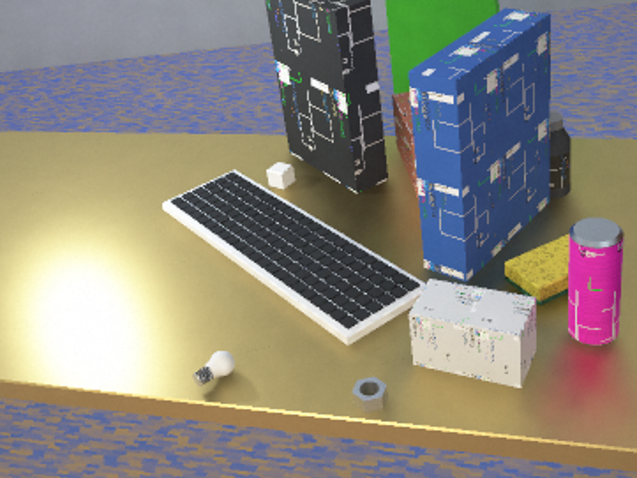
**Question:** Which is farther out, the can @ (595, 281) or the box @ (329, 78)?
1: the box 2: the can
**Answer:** 1: the box

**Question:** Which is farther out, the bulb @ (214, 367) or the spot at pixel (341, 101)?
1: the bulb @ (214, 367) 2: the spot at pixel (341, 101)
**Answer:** 2: the spot at pixel (341, 101)

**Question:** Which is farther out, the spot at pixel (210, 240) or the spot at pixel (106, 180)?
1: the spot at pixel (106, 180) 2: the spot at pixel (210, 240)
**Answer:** 1: the spot at pixel (106, 180)

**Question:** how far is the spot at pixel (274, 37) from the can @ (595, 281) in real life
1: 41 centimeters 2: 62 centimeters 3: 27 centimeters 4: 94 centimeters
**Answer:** 2: 62 centimeters

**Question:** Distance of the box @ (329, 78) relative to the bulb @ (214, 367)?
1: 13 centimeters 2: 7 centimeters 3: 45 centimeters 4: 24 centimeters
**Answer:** 3: 45 centimeters

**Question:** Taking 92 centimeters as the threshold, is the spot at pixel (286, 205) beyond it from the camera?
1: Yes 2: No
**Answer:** 1: Yes

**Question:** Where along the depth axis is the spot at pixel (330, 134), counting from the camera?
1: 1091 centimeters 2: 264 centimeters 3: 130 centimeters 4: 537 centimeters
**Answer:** 3: 130 centimeters

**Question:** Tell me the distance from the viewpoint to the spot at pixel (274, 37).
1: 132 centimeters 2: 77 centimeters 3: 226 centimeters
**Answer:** 1: 132 centimeters

